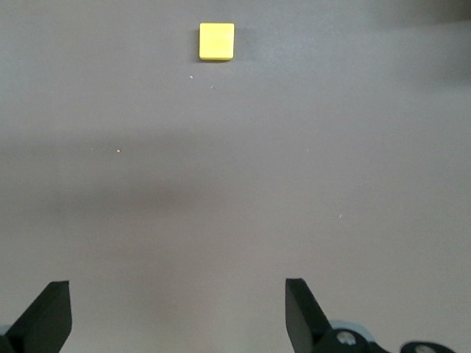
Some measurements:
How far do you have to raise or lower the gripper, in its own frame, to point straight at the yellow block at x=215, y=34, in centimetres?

18.8 centimetres up.

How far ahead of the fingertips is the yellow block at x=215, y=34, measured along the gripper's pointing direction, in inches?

About 15.3 inches.

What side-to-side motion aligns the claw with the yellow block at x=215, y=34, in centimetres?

3.4 centimetres right.

